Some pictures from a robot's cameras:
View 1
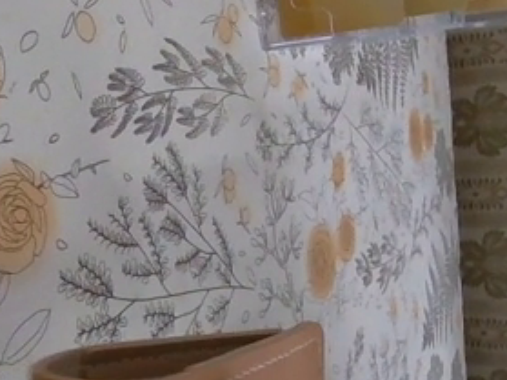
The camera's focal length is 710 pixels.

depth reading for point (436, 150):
623 mm.
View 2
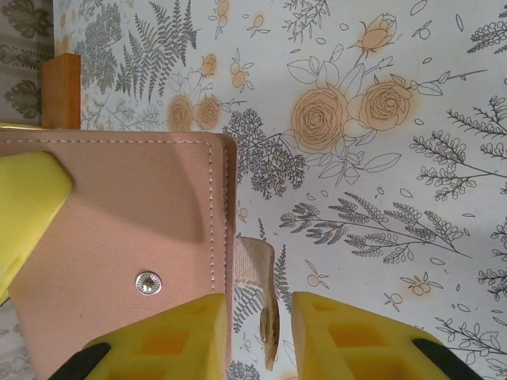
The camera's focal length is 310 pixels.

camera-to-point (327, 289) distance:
195 mm.
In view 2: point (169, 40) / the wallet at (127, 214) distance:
250 mm.
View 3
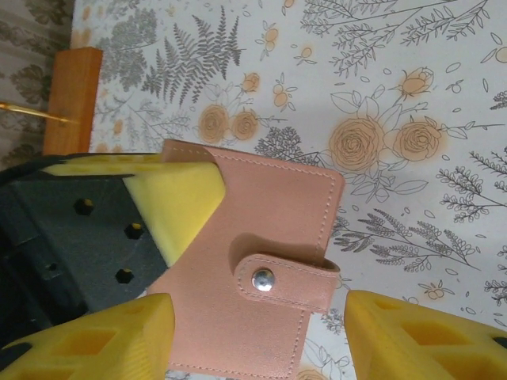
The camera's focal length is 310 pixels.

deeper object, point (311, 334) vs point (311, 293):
Point (311, 334).
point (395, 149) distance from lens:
210 mm.
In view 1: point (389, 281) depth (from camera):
484 mm.
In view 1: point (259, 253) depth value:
309 mm.
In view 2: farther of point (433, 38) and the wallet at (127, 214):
Point (433, 38).
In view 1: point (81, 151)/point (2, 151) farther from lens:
Point (81, 151).
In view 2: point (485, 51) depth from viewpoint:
136 mm.
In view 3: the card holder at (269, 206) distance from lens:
128 mm.
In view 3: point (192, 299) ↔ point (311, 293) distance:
51 mm.
